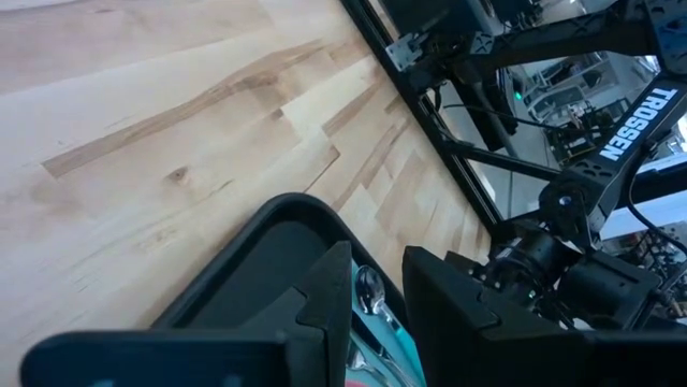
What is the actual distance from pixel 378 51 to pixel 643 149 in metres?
0.43

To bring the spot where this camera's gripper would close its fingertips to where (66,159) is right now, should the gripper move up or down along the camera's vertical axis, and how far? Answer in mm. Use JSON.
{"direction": "up", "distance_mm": 44}

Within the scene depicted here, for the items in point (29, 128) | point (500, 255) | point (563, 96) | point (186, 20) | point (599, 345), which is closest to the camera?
point (599, 345)

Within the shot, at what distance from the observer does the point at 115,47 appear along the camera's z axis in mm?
276

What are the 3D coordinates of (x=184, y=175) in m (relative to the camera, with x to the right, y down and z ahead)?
(-0.131, -0.018, 0.280)

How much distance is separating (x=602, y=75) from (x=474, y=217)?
4150 mm

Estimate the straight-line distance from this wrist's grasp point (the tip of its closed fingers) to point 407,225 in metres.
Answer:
0.40

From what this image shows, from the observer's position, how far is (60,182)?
0.22 meters

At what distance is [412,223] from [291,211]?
0.24 m

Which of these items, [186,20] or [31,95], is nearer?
[31,95]

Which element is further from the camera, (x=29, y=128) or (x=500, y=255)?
(x=500, y=255)

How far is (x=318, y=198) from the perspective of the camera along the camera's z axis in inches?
15.19

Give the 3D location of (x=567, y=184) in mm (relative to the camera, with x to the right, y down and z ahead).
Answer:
(250, -16, 391)

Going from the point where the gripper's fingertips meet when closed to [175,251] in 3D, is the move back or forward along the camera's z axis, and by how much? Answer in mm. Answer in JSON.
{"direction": "forward", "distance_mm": 144}

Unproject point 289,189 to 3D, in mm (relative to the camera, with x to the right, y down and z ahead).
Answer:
(-59, -9, 359)

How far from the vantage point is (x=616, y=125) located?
38.7 centimetres

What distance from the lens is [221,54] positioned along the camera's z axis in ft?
1.17

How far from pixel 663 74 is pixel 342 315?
0.48 meters

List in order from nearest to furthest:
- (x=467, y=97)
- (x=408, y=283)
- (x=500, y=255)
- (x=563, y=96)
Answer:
(x=408, y=283)
(x=500, y=255)
(x=467, y=97)
(x=563, y=96)

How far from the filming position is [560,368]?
1.56 inches

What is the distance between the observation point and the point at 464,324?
64 millimetres

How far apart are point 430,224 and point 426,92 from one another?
0.978 ft

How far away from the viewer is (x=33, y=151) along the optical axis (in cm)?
21.3

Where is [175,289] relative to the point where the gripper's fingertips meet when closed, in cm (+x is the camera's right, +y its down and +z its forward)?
(-13.1, 4.5, 13.5)

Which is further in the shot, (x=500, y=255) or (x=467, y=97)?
(x=467, y=97)

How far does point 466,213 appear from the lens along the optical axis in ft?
2.25

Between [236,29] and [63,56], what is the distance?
0.607ft
